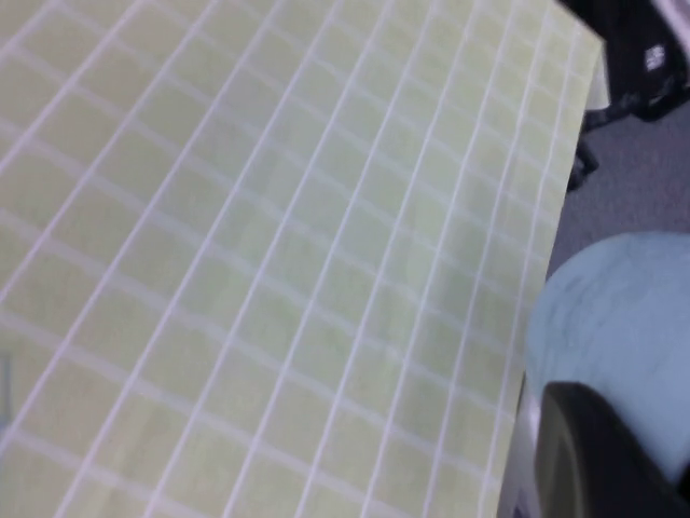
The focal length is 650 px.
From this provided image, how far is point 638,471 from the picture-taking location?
0.082 m

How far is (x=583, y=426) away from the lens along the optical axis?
0.096m

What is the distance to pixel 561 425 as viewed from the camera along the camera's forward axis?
0.106m

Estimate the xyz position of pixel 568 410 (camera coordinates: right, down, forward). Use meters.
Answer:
(0.034, 0.023, 0.102)

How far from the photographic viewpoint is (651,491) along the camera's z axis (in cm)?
7.8

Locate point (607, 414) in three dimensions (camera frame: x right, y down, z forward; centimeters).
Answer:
(3.9, 2.3, 9.9)

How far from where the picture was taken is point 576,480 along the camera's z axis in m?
0.089

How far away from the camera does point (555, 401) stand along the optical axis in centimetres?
10.9

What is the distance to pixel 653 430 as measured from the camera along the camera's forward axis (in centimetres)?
9.4

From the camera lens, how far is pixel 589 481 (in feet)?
0.268

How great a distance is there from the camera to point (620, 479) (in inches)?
3.18
